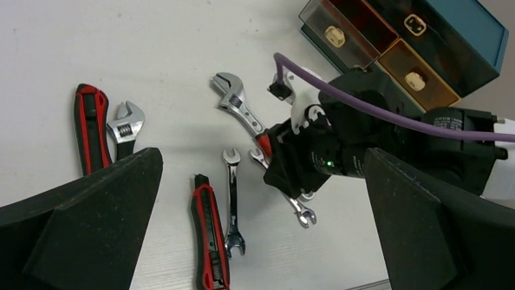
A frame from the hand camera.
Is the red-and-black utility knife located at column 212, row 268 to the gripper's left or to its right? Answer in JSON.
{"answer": "left"}
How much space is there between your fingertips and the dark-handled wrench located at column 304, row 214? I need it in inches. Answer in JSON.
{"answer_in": 15.4}
